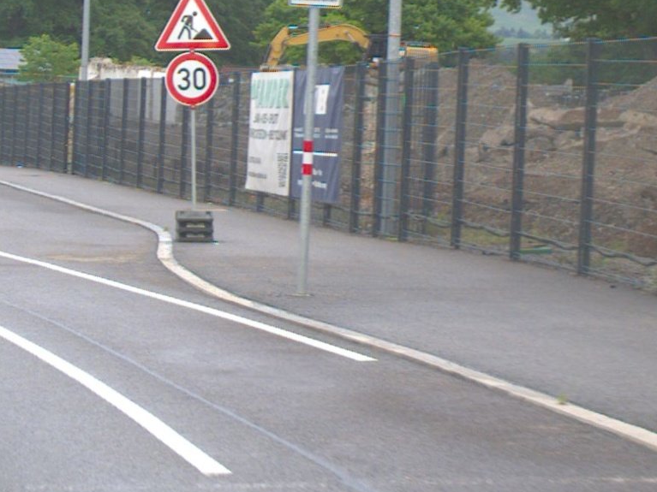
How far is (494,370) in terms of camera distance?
1664cm

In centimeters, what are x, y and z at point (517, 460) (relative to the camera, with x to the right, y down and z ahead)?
(81, 92, 1273)

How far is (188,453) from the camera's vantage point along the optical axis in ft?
42.3

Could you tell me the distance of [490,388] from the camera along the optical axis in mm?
15967

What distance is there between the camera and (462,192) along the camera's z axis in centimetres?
3244

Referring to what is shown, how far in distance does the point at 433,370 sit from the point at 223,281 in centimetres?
805

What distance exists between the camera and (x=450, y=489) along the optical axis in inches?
466

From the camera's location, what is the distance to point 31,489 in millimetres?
11748

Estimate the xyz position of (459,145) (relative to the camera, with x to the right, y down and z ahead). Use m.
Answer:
(1.43, -1.08, 32.13)

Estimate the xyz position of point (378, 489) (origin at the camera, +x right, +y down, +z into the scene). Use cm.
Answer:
(20, 98, 1198)

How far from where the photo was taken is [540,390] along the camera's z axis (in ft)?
50.7

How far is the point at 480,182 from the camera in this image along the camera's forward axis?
102 ft

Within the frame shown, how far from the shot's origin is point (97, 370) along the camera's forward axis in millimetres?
16990

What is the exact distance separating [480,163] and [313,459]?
60.4ft
